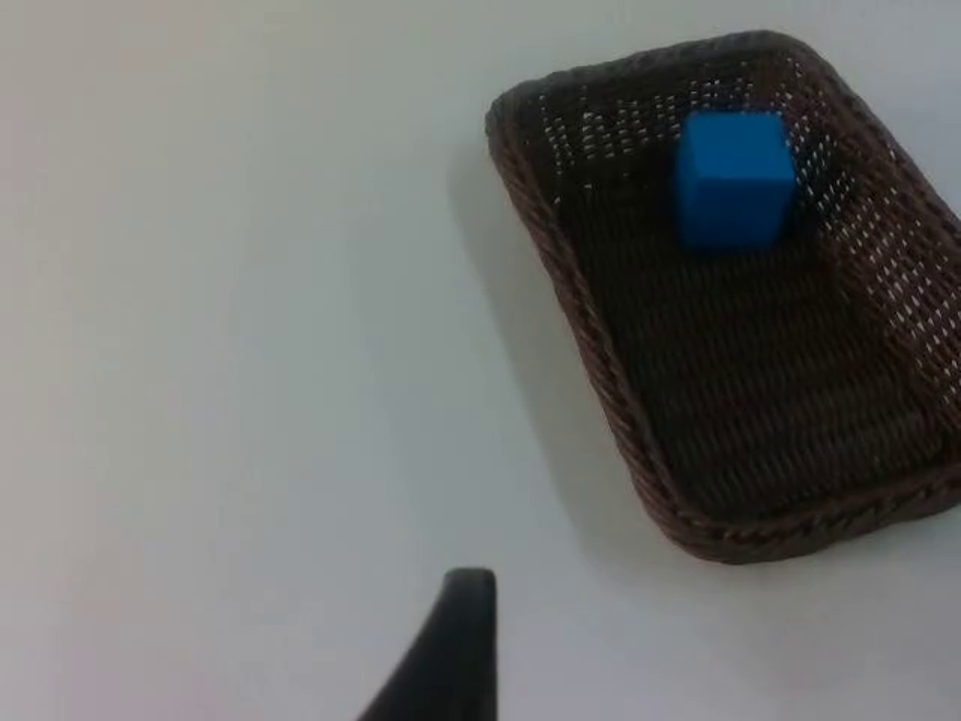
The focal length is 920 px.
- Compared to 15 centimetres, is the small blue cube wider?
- nope
